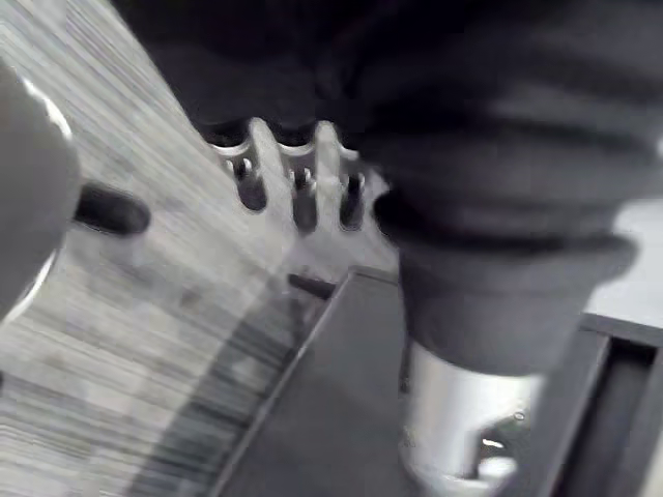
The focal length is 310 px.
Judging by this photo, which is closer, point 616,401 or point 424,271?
point 424,271

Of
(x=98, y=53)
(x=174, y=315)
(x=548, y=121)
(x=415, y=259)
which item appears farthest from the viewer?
(x=174, y=315)

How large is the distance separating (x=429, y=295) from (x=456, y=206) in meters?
0.034

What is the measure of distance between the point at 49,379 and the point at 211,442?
323 mm

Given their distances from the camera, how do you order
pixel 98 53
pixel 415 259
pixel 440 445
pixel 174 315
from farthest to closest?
pixel 174 315 → pixel 98 53 → pixel 440 445 → pixel 415 259

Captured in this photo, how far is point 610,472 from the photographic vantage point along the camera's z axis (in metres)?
0.181

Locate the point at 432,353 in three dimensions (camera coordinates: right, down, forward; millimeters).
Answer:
(33, 33, 107)

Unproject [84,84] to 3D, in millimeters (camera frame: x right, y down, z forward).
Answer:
(-364, -251, 441)

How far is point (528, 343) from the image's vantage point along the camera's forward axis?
3.44 inches

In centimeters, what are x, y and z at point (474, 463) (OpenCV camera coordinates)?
(7.0, 10.5, 15.9)

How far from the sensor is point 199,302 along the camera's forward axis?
595 millimetres

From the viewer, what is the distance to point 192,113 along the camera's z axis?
98 mm

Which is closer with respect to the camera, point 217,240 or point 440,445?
point 440,445

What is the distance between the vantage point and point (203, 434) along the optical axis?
0.643 metres

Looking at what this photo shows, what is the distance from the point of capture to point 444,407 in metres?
0.127

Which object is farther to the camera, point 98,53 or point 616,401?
point 98,53

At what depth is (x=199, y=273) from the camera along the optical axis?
585 mm

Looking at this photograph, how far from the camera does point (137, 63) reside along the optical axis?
1.543 feet

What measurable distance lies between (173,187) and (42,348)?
1.033ft

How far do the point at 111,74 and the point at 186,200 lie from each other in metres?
0.205

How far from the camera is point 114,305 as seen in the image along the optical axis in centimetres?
51.7

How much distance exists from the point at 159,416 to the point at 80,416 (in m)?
0.122

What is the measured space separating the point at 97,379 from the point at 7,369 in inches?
4.61
